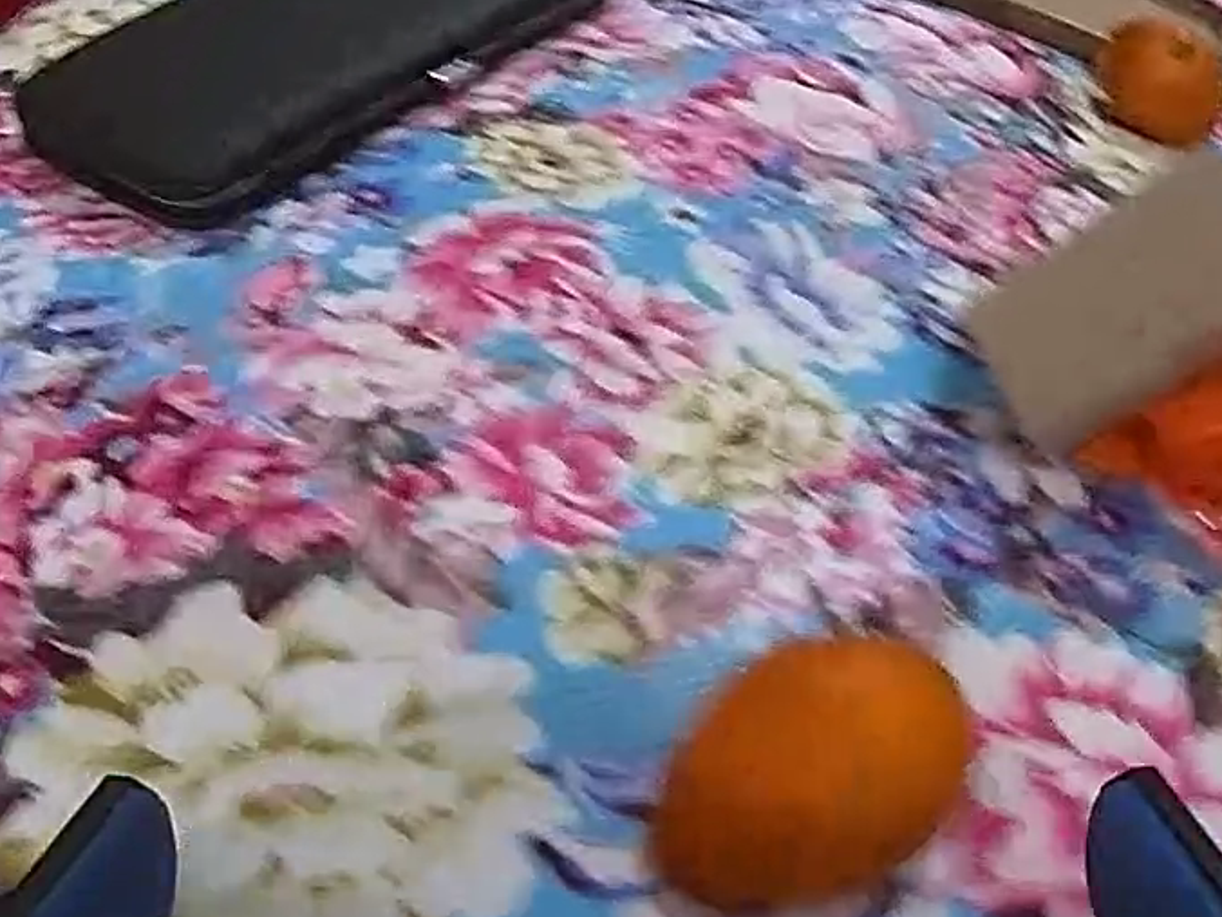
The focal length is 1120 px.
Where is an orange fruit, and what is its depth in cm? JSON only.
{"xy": [816, 773], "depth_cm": 11.5}
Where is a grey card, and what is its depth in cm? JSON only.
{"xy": [1159, 293], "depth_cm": 15.6}
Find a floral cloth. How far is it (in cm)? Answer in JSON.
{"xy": [264, 483], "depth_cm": 16.0}
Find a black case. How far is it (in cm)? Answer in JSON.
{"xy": [319, 58], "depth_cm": 23.4}
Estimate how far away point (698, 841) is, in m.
0.118
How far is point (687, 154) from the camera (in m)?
0.234
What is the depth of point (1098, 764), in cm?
13.7
